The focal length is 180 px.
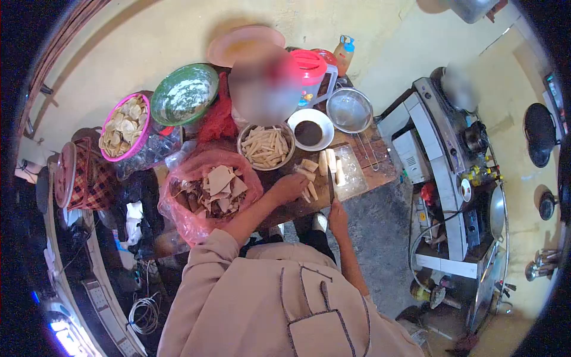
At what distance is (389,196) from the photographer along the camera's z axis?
1.402 metres

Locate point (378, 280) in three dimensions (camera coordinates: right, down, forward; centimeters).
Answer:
(75.1, 88.8, 129.7)

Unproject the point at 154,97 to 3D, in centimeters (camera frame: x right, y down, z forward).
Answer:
(-46.0, -27.3, 43.3)

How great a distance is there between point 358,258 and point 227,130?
4.427 feet

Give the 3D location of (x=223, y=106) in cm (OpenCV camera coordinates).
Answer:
(-21.4, -22.6, 50.6)

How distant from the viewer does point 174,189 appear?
20.63 inches

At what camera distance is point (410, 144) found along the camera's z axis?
1294 mm

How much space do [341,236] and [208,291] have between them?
0.362 meters

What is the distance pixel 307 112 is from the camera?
599 mm

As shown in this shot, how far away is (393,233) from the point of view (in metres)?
1.351

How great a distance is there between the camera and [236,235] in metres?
0.442

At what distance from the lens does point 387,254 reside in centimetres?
133.3

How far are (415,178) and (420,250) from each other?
69.6 centimetres

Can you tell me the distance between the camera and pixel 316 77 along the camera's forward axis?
0.470 m

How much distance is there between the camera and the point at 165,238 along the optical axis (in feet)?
1.618

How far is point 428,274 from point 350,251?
1585 millimetres
